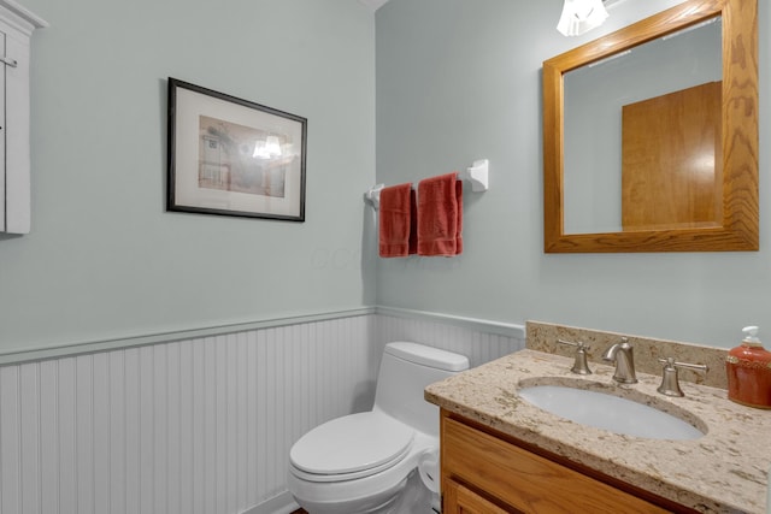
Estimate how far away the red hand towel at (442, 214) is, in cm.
153.1
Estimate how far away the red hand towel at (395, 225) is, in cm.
173.3
